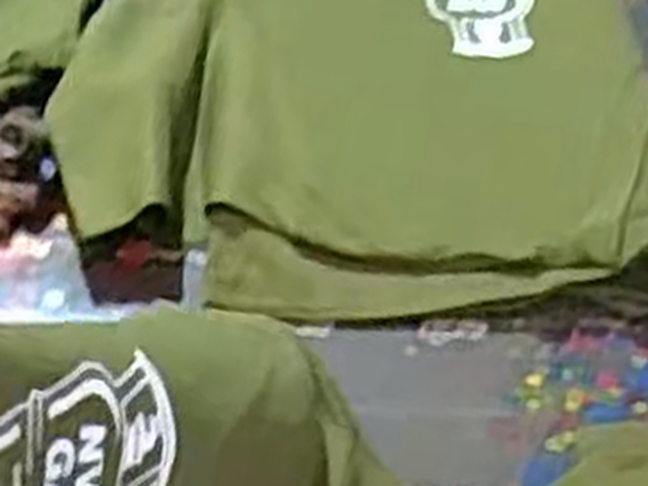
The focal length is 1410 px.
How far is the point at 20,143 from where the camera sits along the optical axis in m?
0.71

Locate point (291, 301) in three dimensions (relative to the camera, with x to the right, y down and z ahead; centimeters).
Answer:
(-1.6, 2.9, 70.8)

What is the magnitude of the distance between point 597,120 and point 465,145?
7.4 cm

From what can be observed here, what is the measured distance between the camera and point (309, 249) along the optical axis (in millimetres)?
721

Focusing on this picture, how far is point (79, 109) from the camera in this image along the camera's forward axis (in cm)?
72.4

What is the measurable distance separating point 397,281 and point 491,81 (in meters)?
0.16

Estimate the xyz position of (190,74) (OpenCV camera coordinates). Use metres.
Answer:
(-0.075, -0.094, 0.786)

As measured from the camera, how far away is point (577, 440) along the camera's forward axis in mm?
664

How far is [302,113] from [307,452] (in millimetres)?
261

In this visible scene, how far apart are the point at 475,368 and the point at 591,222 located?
9.9 cm

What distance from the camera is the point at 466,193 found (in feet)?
2.47

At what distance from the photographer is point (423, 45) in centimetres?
83.9

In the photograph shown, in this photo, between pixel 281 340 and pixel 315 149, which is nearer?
pixel 281 340

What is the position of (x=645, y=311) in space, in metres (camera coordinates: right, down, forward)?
(0.157, 0.034, 0.711)

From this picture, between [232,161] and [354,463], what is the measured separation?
0.20 meters

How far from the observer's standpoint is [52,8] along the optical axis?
826 mm

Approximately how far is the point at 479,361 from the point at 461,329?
0.86 inches

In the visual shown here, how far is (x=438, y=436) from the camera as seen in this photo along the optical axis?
66.2 cm

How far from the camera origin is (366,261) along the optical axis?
0.72 metres
